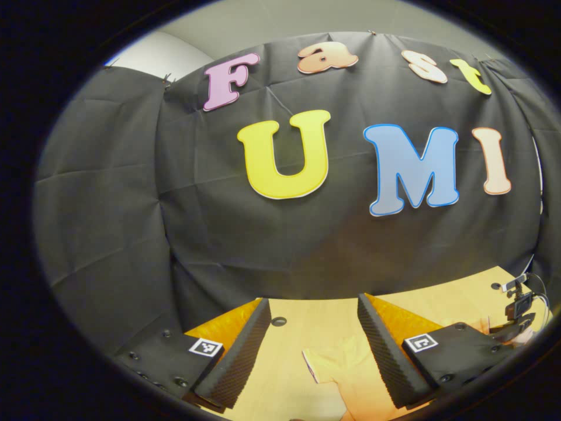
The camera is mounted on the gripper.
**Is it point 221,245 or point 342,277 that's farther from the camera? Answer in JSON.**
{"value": "point 221,245"}

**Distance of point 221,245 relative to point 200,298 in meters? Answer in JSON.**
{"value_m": 0.37}

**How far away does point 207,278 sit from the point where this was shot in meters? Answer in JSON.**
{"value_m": 0.76}

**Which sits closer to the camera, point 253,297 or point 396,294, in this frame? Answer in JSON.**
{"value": "point 396,294"}

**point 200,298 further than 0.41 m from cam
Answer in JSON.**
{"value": true}

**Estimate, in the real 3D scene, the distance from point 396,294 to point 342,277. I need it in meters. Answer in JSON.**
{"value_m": 0.26}

